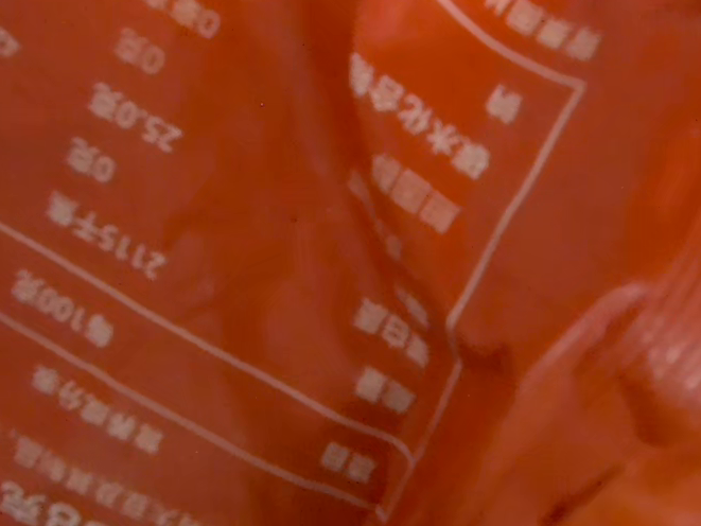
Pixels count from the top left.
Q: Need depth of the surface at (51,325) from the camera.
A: 9.6 cm
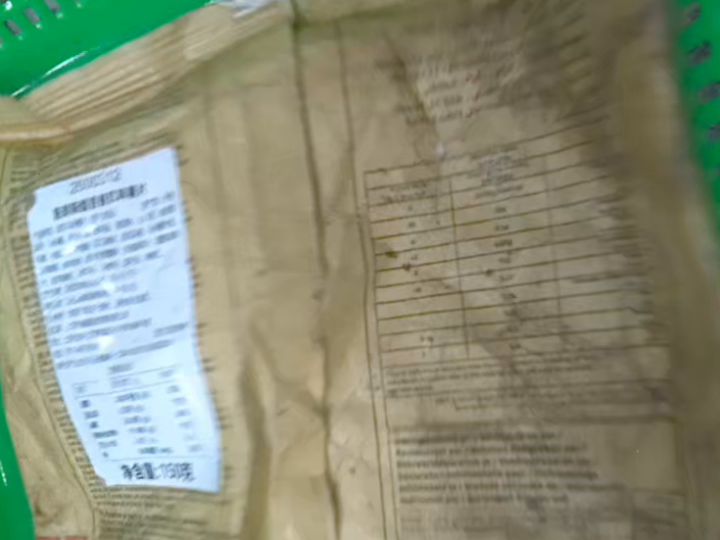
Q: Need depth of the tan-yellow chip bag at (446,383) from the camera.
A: 18.0 cm
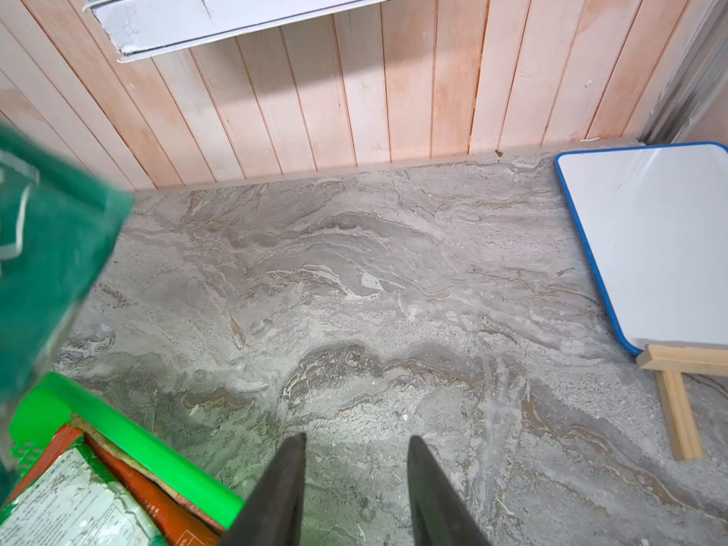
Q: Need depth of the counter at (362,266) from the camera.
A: 43.4 cm
